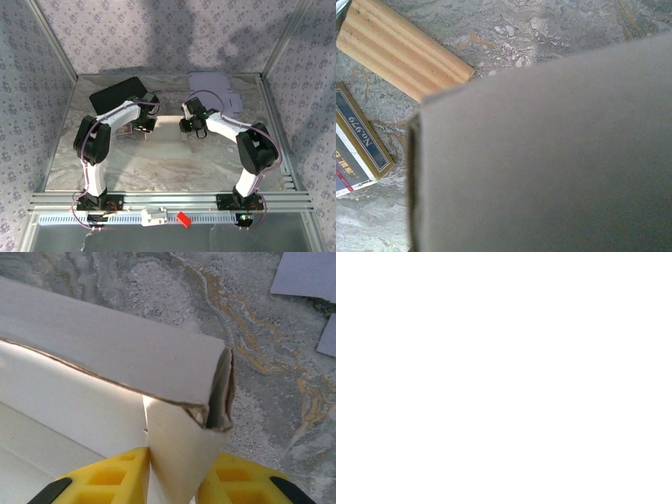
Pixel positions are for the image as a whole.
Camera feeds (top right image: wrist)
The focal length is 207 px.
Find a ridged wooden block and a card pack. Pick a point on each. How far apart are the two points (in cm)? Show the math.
Ridged wooden block: at (399, 50), depth ≈ 9.7 cm
Card pack: at (357, 147), depth ≈ 11.3 cm
Offset in the image plane ≈ 5.7 cm
Depth offset = 11.3 - 9.7 = 1.6 cm
Straight-line distance = sqrt(offset in the image plane^2 + depth offset^2) = sqrt(5.7^2 + 1.6^2) = 5.9 cm
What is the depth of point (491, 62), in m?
0.112
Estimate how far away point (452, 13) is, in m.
0.104
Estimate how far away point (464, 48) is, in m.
0.110
